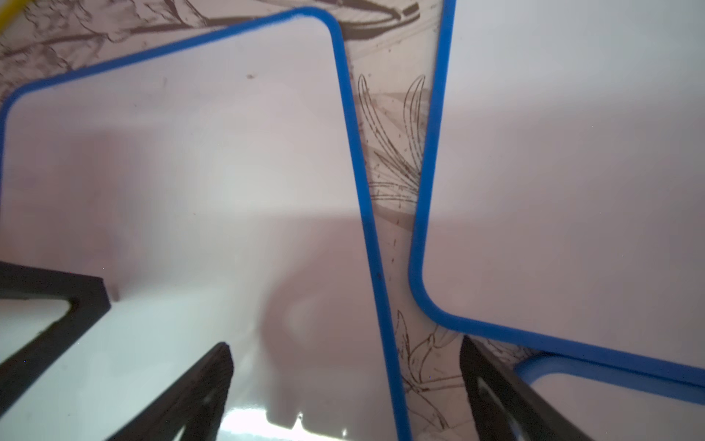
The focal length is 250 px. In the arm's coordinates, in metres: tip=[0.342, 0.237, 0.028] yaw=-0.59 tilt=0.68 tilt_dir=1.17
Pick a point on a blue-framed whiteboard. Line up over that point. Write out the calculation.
Blue-framed whiteboard: at (559, 239)
Spot straight below the gripper: (353, 345)
Error right in the picture ~ 0.089 m
Error up in the picture ~ 0.044 m
Picture right, in the arm's axes = (cos(yaw), sin(yaw)) = (cos(-0.59), sin(-0.59)) = (0.831, -0.556)
Picture up, in the arm's axes = (-sin(yaw), cos(yaw)) = (0.556, 0.831)
Move = error right * picture right + error up * picture up = 0.089 * (0.831, -0.556) + 0.044 * (0.556, 0.831) = (0.098, -0.013) m
Target = tip + move = (0.342, 0.237) + (0.098, -0.013) = (0.440, 0.224) m
Distance to move = sqrt(0.098**2 + (-0.013)**2) = 0.099 m
Lined up before moving (within 0.02 m)? 0.099 >= 0.02, so no
